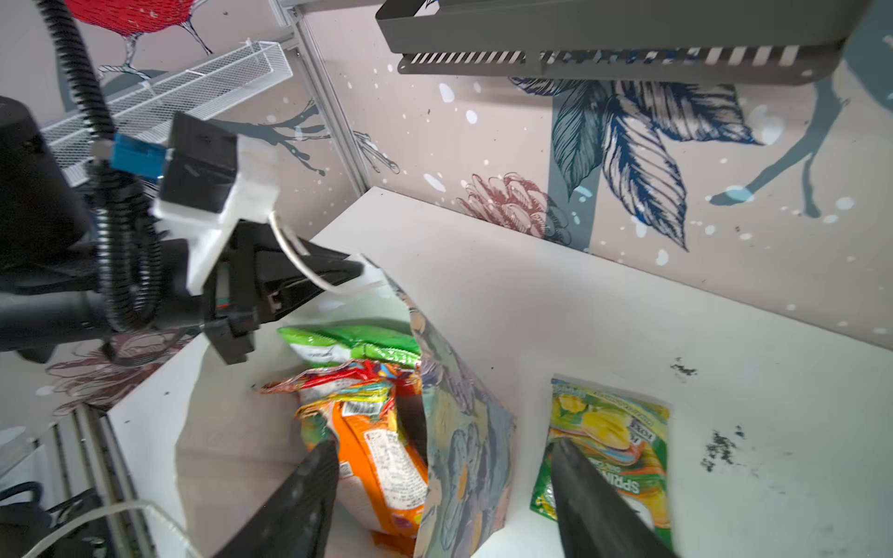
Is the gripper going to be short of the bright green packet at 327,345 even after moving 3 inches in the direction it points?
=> yes
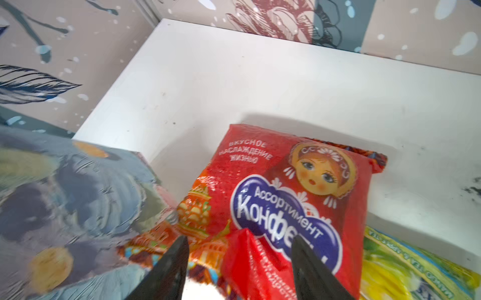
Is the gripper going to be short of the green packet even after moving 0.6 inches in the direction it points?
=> yes
